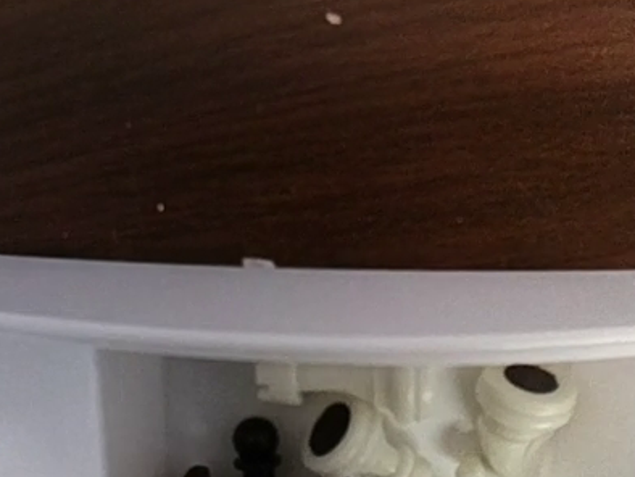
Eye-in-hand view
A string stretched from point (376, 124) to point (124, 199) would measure 4.7 cm.
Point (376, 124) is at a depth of 9.4 cm.
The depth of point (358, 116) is 9.4 cm.
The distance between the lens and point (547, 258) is 9.8 cm.
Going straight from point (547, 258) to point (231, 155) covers 6.2 cm.
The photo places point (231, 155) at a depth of 9.4 cm.
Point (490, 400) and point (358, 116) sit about 5.4 cm from each other.
